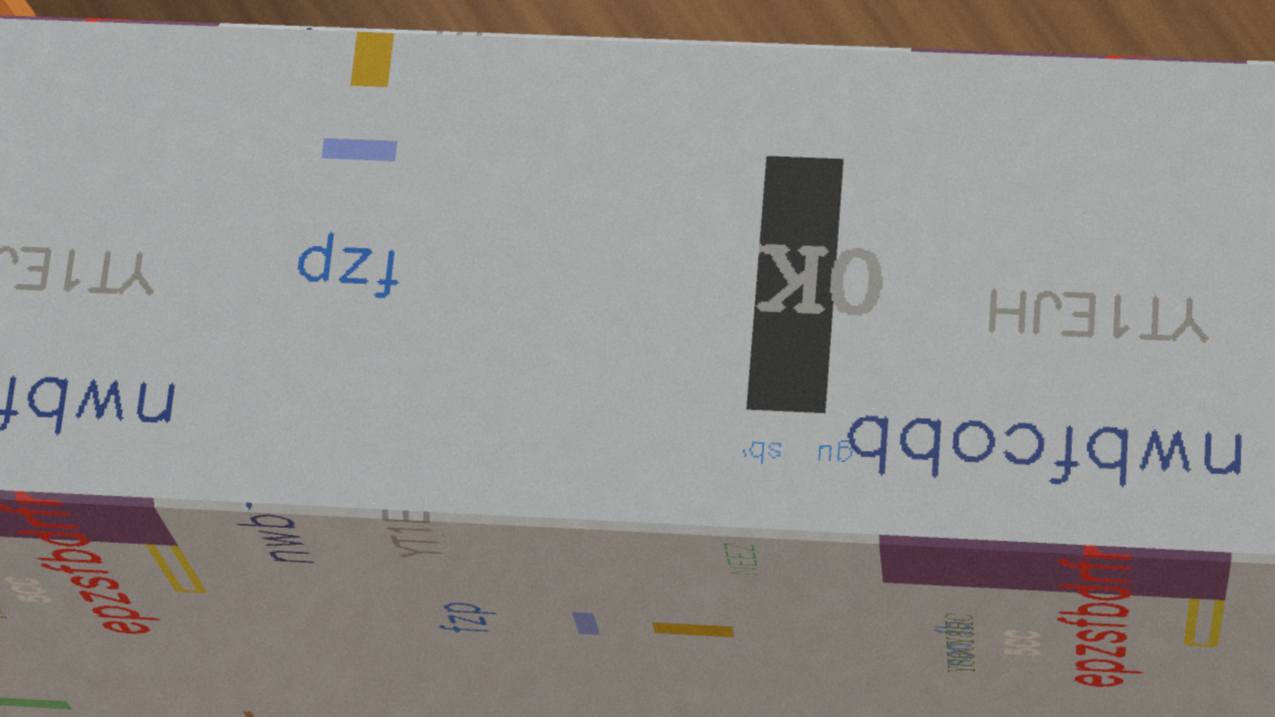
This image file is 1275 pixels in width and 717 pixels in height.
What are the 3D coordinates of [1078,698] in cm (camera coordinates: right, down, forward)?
(5.2, 4.0, 46.2)

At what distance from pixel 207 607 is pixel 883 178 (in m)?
0.095

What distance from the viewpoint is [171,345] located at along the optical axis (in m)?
0.430

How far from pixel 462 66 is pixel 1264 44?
1.077 ft

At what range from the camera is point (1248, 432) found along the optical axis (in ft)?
1.362

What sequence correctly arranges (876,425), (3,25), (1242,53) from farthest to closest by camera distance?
(1242,53), (3,25), (876,425)

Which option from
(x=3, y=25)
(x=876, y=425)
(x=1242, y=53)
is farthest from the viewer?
(x=1242, y=53)

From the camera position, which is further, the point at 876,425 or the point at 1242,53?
the point at 1242,53

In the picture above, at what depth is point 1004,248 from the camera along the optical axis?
42.6cm

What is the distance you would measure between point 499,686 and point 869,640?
0.053m

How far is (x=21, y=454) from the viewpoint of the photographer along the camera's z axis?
1.401 feet

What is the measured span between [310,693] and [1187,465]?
0.417 ft

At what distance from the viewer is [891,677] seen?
0.461 m

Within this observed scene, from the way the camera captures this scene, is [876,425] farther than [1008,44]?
No

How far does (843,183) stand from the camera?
43.0 centimetres

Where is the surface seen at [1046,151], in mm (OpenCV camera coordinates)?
(45, -23, 429)

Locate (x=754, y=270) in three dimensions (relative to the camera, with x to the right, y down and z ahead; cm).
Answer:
(1.3, -1.0, 42.7)

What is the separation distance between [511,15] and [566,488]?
34.3cm

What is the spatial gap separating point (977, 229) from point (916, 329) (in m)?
0.013

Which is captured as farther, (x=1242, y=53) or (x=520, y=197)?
(x=1242, y=53)

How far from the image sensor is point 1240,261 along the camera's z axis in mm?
422

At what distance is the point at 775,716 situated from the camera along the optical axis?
48.0cm

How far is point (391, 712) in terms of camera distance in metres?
0.493
